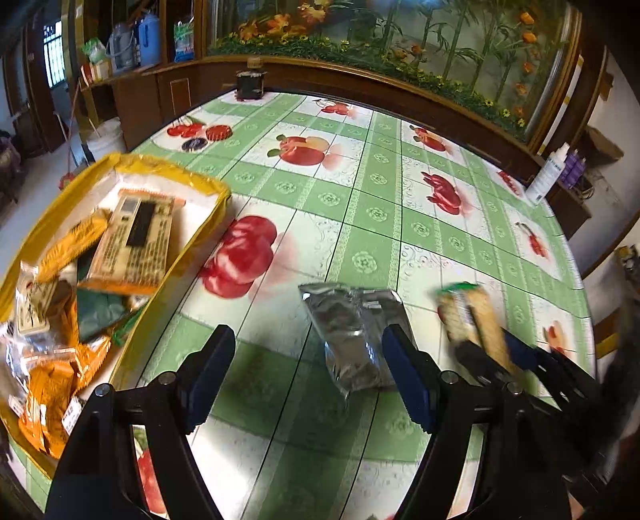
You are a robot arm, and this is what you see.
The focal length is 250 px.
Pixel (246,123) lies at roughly 34 cm from the camera.
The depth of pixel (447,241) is 24 cm.
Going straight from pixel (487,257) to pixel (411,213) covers 11 cm.
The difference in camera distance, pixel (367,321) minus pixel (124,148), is -107 cm.
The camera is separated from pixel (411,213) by 26 cm.
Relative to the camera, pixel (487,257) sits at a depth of 24 cm.
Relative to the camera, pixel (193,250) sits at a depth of 16 cm.
